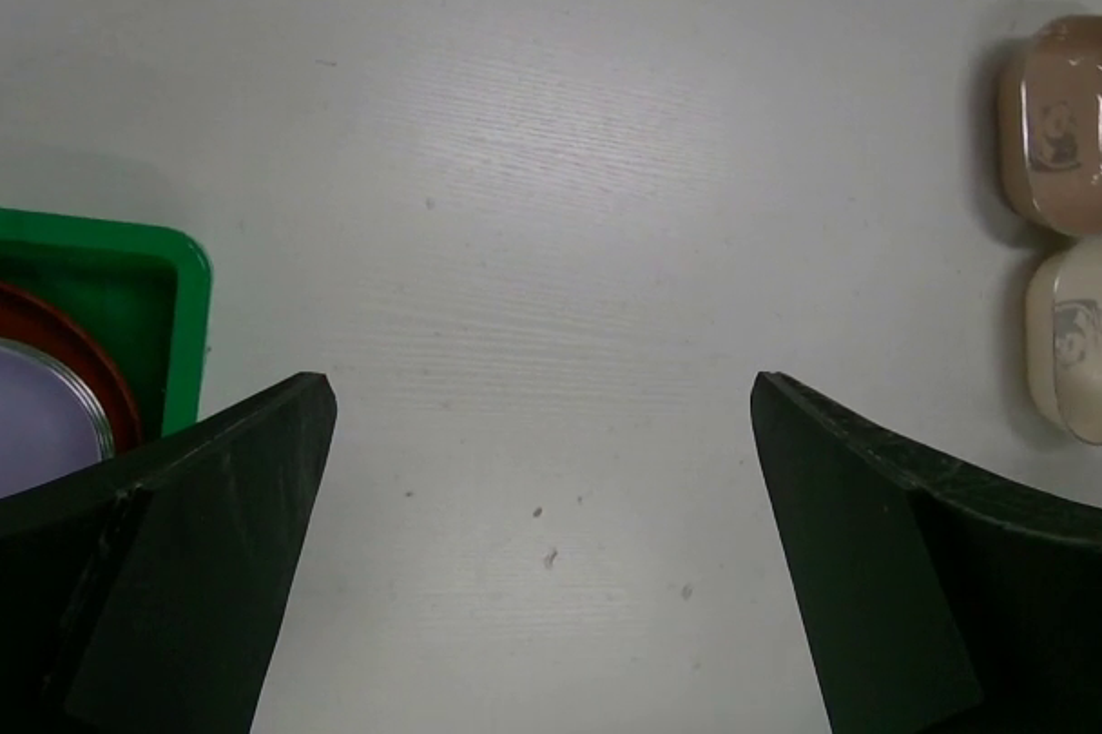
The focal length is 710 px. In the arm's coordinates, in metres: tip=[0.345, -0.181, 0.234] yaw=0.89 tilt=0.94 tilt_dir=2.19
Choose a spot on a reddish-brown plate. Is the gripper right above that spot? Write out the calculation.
Reddish-brown plate: at (69, 332)
Where the gripper would land: (406, 342)
Gap right in the image: about -0.139 m
Gap up in the image: about 0.008 m
Image right, in the arm's axes = (cos(yaw), sin(yaw)) = (cos(0.89), sin(0.89)) = (0.629, 0.777)
Image up, in the arm's axes = (-sin(yaw), cos(yaw)) = (-0.777, 0.629)
Move = gap right * image right + gap up * image up = -0.139 * (0.629, 0.777) + 0.008 * (-0.777, 0.629) = (-0.094, -0.103) m
New position = tip + move = (0.345, -0.181) + (-0.094, -0.103) = (0.251, -0.284) m
Distance to move = sqrt((-0.094)^2 + (-0.103)^2) = 0.139 m
Lined up (within 0.02 m)? 0.139 >= 0.02, so no
